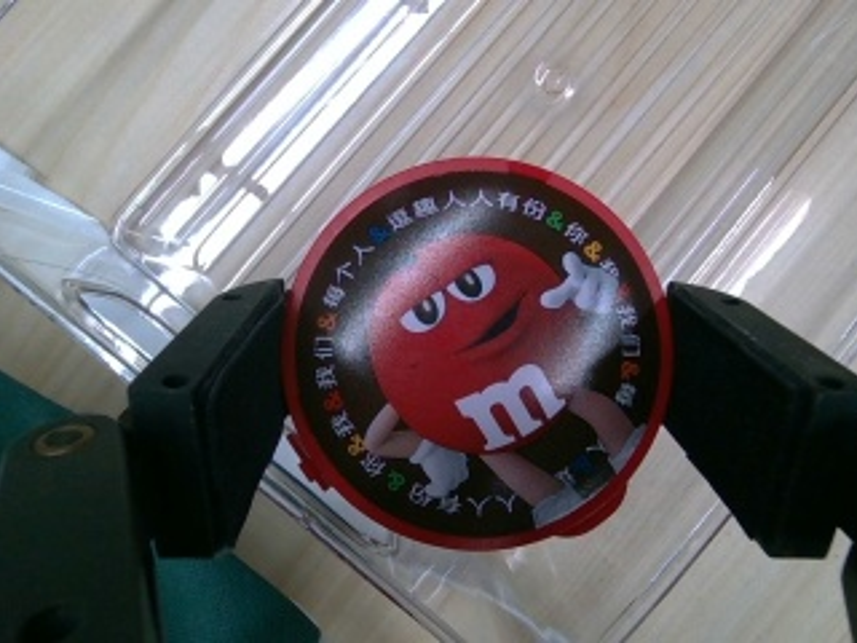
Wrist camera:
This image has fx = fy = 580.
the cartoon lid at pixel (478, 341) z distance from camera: 0.082 m
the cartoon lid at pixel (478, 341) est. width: 0.058 m
